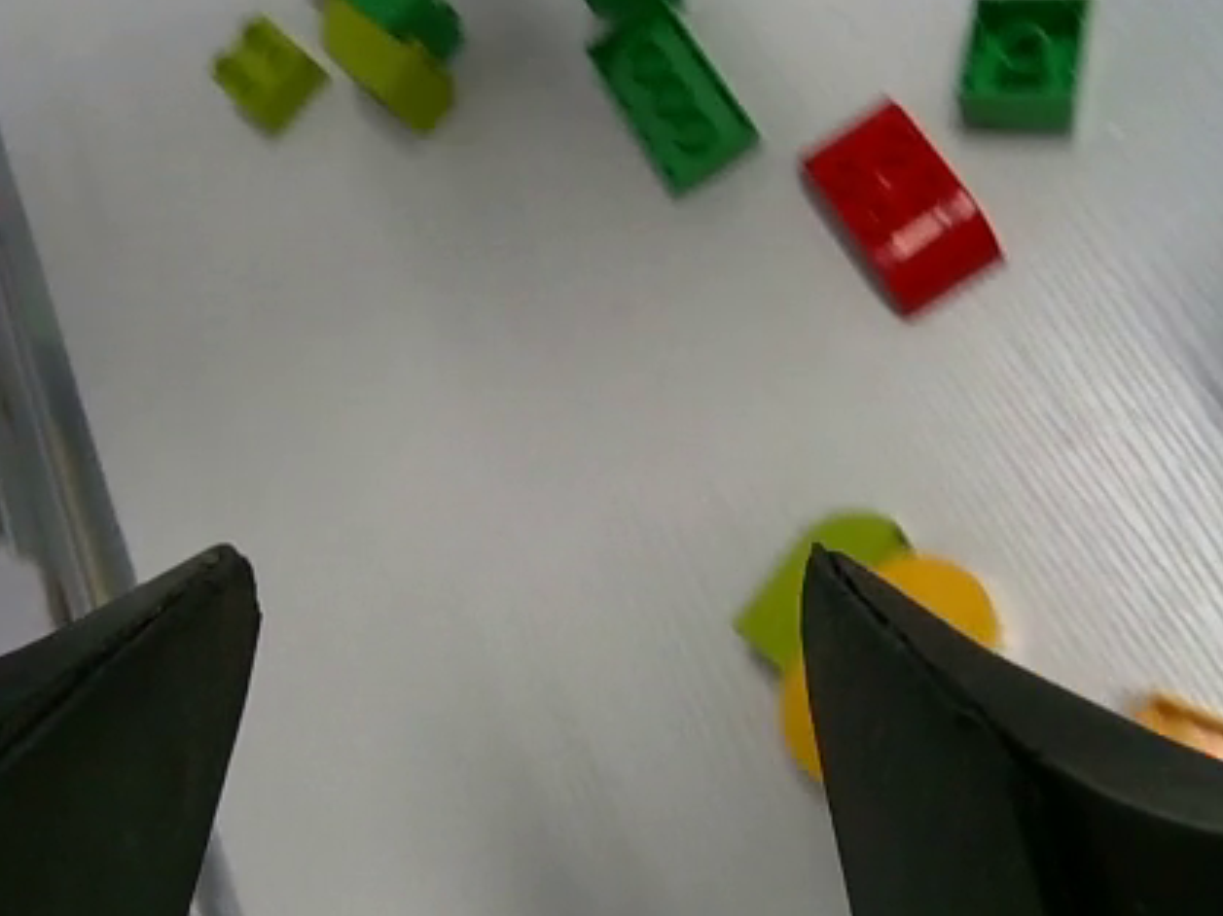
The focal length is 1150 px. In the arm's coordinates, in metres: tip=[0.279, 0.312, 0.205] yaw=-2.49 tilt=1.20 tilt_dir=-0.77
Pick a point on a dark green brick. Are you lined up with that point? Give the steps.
Dark green brick: pixel (1020, 83)
Going straight down, the gripper lands at: (799, 690)
Error right in the picture ≈ 0.074 m
Error up in the picture ≈ 0.163 m
Picture right, in the arm's axes = (cos(yaw), sin(yaw)) = (cos(-2.49), sin(-2.49)) = (-0.795, -0.606)
Picture up, in the arm's axes = (-sin(yaw), cos(yaw)) = (0.606, -0.795)
Move = error right × picture right + error up × picture up = 0.074 × (-0.795, -0.606) + 0.163 × (0.606, -0.795) = (0.040, -0.174) m
New position = tip + move = (0.279, 0.312) + (0.040, -0.174) = (0.319, 0.138) m
Length of the move = √(0.040² + (-0.174)²) = 0.179 m
Lined up (within 0.02 m)? 0.179 ≥ 0.02, so no
